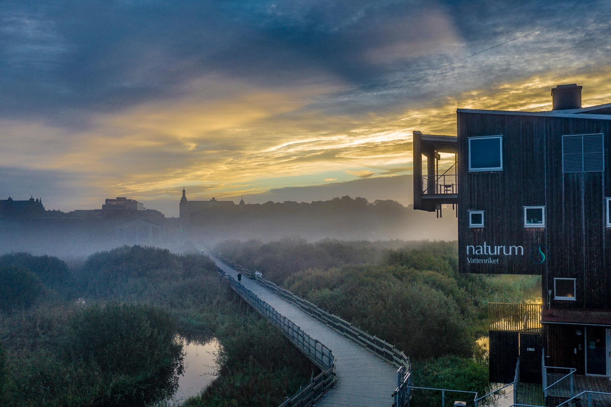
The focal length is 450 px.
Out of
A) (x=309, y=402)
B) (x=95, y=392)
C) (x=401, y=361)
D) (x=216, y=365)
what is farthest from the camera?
(x=216, y=365)

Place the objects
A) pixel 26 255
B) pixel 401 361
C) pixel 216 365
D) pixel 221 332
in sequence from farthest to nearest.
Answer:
1. pixel 26 255
2. pixel 221 332
3. pixel 216 365
4. pixel 401 361

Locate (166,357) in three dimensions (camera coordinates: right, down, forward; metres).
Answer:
(-9.01, 10.01, 28.77)

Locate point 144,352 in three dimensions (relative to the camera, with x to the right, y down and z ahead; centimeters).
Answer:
(-997, 926, 2757)

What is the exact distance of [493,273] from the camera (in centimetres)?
1687

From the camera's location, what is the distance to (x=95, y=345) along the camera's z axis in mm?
27487

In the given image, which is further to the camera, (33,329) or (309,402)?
(33,329)

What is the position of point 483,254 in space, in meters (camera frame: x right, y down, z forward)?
(6.92, 1.98, 17.14)

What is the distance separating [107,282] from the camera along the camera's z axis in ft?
182

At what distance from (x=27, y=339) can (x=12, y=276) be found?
13586 mm

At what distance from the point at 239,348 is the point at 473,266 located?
572 inches

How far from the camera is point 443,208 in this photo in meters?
21.5

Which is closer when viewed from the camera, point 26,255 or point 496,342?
point 496,342

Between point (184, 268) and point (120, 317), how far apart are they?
98.5 feet

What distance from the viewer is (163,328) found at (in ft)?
102

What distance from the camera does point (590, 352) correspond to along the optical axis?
50.0 feet

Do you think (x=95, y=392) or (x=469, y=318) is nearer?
(x=95, y=392)

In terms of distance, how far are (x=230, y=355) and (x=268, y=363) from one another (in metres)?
2.90

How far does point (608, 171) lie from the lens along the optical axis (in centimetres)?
1554

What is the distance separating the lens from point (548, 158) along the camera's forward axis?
643 inches

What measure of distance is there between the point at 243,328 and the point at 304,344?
9616mm

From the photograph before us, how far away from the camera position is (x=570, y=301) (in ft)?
52.2

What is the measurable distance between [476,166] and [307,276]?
28178mm
